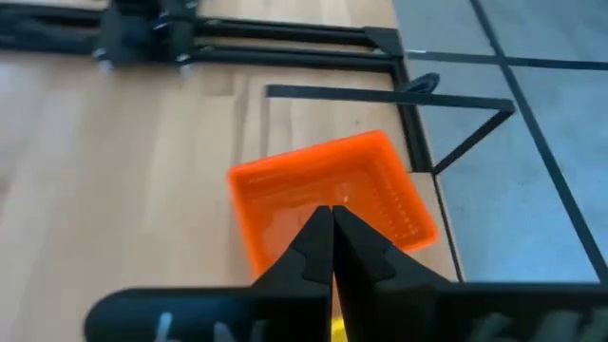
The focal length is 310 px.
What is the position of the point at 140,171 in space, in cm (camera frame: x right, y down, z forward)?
(-19.9, 0.1, 36.9)

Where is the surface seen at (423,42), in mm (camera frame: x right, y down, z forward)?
(731, -788, 1864)

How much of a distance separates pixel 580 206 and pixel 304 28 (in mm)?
1585

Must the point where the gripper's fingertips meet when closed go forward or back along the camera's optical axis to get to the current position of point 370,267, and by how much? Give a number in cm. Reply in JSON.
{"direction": "back", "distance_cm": 4.5}

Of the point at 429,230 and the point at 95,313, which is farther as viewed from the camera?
the point at 429,230

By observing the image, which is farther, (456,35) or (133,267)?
(456,35)

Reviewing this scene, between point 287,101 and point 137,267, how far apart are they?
28.2cm

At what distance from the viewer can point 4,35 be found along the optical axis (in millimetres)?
417

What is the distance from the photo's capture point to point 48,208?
0.336 metres

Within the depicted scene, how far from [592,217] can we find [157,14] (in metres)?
1.820

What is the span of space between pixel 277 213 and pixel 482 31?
89.46 inches

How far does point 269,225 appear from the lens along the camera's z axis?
0.948 ft

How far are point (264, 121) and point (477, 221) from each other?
46.64 inches

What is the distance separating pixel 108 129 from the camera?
39.0 cm

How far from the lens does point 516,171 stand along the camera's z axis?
55.82 inches

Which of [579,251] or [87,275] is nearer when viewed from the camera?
[87,275]

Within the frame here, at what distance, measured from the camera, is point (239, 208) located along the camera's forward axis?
0.253 meters

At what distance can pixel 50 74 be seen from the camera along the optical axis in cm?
41.8

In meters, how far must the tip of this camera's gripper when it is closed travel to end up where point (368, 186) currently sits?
0.219

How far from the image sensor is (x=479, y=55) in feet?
6.114

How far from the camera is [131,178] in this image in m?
0.364

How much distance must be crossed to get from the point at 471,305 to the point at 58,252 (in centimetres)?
40.2

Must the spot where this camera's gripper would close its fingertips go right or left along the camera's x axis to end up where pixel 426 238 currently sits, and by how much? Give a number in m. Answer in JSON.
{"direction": "right", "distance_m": 0.093}

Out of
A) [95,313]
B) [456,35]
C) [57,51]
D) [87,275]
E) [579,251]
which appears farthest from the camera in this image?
[456,35]

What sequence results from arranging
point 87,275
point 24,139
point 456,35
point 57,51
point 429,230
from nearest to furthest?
point 429,230 < point 87,275 < point 24,139 < point 57,51 < point 456,35

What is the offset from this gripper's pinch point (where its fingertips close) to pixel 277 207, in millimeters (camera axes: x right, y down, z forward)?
(-36, 17, 189)

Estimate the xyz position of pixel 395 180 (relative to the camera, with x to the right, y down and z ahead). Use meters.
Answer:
(0.086, 0.010, 0.288)
